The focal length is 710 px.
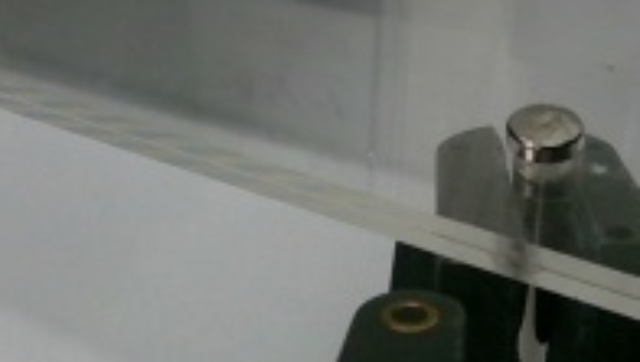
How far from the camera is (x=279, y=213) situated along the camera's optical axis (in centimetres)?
15.7

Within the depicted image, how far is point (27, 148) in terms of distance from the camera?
18.9 cm

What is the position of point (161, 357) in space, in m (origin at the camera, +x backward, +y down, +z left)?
(-0.142, 0.033, 0.029)

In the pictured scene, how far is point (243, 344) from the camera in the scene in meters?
0.139

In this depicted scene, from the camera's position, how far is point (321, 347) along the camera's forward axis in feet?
0.440

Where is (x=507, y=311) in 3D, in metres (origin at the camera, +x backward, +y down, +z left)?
(-0.075, 0.014, -0.020)

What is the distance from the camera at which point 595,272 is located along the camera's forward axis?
0.072 m

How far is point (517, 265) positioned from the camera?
74mm

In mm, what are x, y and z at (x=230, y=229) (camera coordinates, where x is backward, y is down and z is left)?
(-157, 10, 18)

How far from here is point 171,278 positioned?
6.02 inches

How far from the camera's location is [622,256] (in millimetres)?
73

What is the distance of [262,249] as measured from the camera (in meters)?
0.151
